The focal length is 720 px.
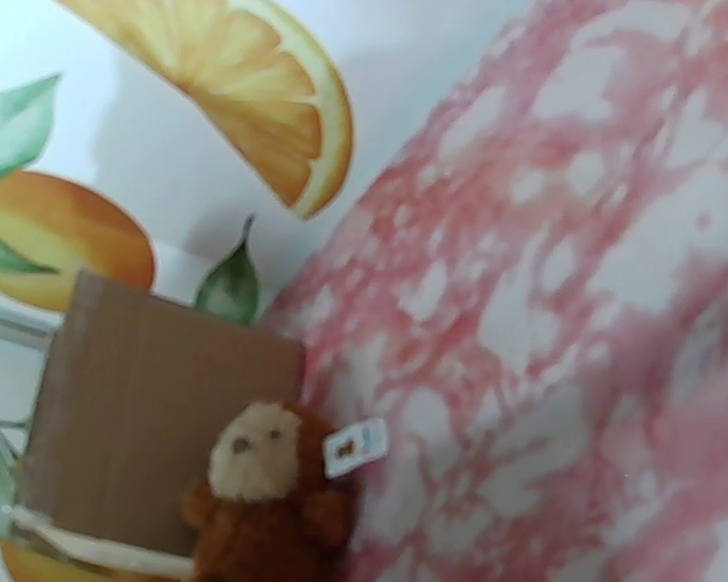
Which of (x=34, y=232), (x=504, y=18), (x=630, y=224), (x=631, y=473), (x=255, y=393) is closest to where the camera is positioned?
(x=631, y=473)

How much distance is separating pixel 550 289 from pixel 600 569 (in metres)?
0.162

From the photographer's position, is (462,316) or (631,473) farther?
(462,316)

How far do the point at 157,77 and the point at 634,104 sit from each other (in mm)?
410

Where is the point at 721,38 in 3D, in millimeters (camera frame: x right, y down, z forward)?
(187, -129, 310)

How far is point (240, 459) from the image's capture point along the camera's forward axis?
48.8cm

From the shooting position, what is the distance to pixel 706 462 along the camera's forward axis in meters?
0.262

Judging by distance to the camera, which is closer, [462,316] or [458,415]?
[458,415]

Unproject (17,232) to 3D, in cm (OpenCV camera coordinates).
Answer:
(-40.6, -7.1, 75.8)

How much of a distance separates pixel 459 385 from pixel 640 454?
0.523 feet

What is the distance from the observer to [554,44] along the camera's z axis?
17.66 inches

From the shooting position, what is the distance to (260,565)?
1.532 feet

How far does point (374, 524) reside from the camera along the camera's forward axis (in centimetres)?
47.6

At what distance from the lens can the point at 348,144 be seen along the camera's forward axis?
656 mm

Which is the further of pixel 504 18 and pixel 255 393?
pixel 255 393

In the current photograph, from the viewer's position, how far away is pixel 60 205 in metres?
0.723

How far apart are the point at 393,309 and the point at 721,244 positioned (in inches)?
11.87

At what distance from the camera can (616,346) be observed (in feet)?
1.087

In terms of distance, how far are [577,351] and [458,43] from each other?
309mm

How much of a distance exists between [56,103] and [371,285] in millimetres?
341

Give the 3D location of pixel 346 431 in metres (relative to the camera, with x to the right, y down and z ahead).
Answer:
(-0.012, 0.104, 0.521)

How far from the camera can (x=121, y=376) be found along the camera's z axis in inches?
22.23

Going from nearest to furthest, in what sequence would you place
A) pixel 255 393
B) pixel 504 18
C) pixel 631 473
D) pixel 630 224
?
pixel 631 473 < pixel 630 224 < pixel 504 18 < pixel 255 393
